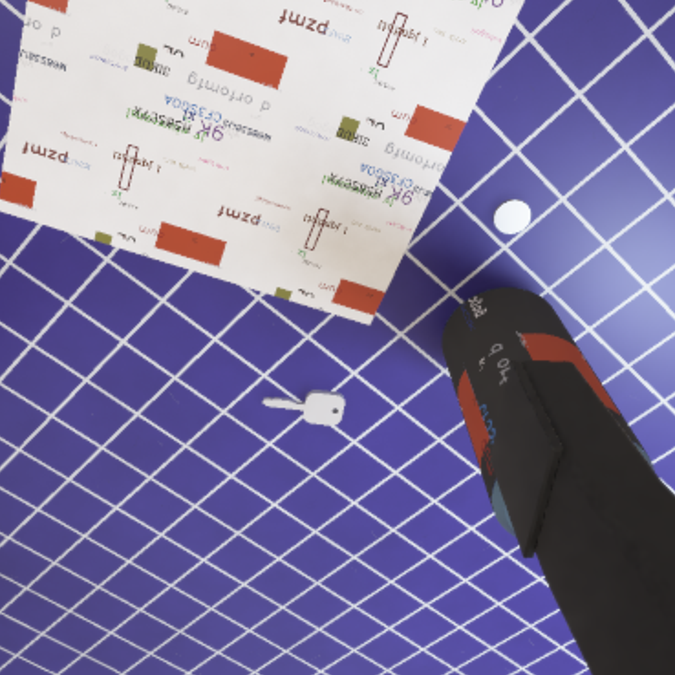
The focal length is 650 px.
Prompt: Could you work out how far sideways the hand has to go to line up with the coin?
A. right 11.6 cm
B. left 11.6 cm
Response: A. right 11.6 cm

Prompt: how far to the surface at <191, 485> from gripper tips in each direction
A. right 6.6 cm, down 25.3 cm, forward 23.3 cm
B. left 6.6 cm, up 25.3 cm, forward 23.3 cm
C. right 6.6 cm, up 25.3 cm, forward 23.3 cm
D. left 6.6 cm, down 25.3 cm, forward 23.3 cm
Response: D. left 6.6 cm, down 25.3 cm, forward 23.3 cm

Prompt: In the direction the fingers point, how far is the sheet of paper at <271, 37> ahead of the jaws?
A. 101.0 cm
B. 22.8 cm
C. 48.0 cm
D. 10.8 cm
Response: B. 22.8 cm

Prompt: Is the gripper to the left of the key in the image?
A. No
B. Yes
Response: B. Yes

Prompt: Find: distance between gripper tips and the surface at <183, 540>.
A. 20.7 cm
B. 39.2 cm
Response: B. 39.2 cm

Prompt: How far should I advance the hand so its fingertips are level with the key?
A. 43.8 cm
B. 160.3 cm
C. 22.9 cm
D. 83.8 cm
Response: C. 22.9 cm

Prompt: What's the forward offset of the coin from the fingertips along the tool axis?
A. 22.8 cm
B. 50.0 cm
Response: A. 22.8 cm

